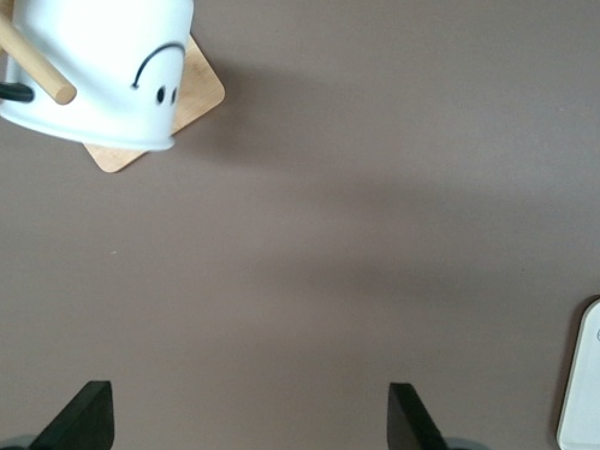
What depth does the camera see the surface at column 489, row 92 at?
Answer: 534 mm
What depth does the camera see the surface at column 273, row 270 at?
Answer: 546 mm
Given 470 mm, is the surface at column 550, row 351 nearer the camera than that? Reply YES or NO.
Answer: NO
